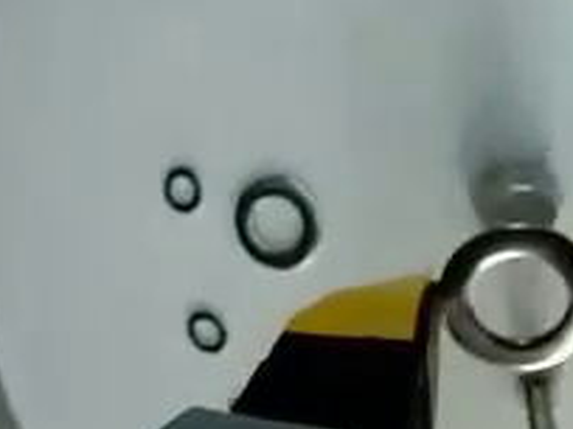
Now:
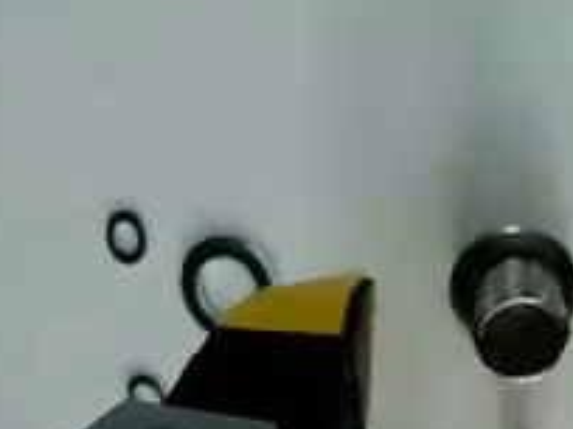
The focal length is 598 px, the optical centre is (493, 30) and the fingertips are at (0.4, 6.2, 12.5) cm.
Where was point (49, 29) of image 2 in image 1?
[93, 17]
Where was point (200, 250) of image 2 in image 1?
[252, 192]
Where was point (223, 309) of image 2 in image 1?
[273, 242]
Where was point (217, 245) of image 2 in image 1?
[267, 185]
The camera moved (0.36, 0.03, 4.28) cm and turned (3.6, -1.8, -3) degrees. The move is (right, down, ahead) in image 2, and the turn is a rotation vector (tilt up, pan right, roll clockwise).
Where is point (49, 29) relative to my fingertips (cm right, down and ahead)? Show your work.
Match in image 1: (93, 17)
Lens distortion: too large to triangulate
Estimated depth ≈ 18.8 cm
Right of the camera ≈ -17.5 cm
Down from the camera ≈ 0.0 cm
From the fingertips = (right, down, depth) - fingertips = (-17.5, 0.0, 18.8) - (0.4, 6.2, 12.5) = (-17.9, -6.2, 6.3) cm
Between the fingers? no
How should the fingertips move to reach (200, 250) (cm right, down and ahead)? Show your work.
Match in image 1: (252, 192)
Lens distortion: too large to triangulate
Estimated depth ≈ 16.7 cm
Right of the camera ≈ -9.4 cm
Down from the camera ≈ 7.1 cm
From the fingertips = (right, down, depth) - fingertips = (-9.4, 7.1, 16.7) - (0.4, 6.2, 12.5) = (-9.8, 0.9, 4.2) cm
Between the fingers? no
